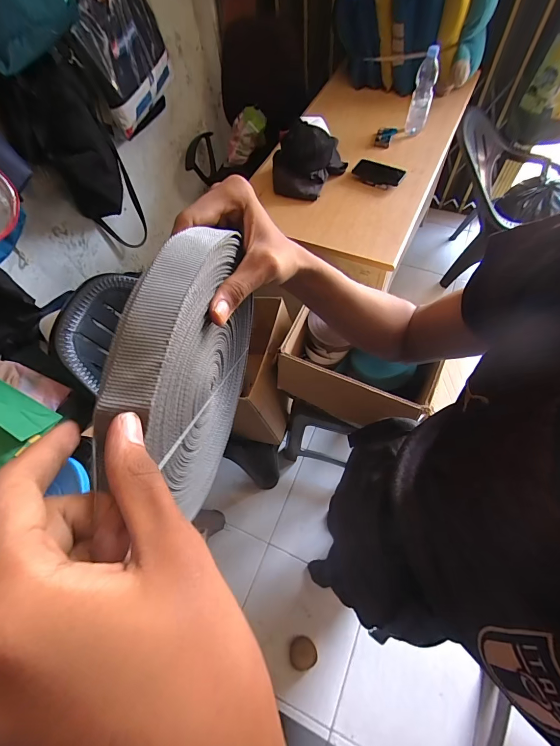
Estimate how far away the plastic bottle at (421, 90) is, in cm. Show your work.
Edges: (435, 44), (412, 136)
Actual size ≈ 33.8 cm
Size in the image = √((435 - 412)² + (136 - 44)²) = 95 px
Focal length ≈ 340 px
Depth = focal length · actual size / size in the image = 340 · 33.8 / 95 = 121.0 cm
